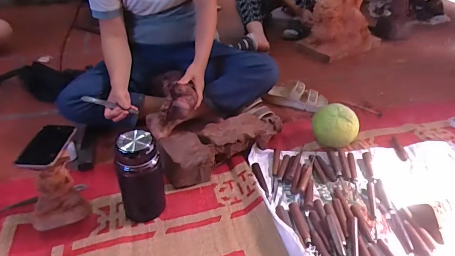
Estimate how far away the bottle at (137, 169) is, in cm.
78.5
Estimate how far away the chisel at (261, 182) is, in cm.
92.4
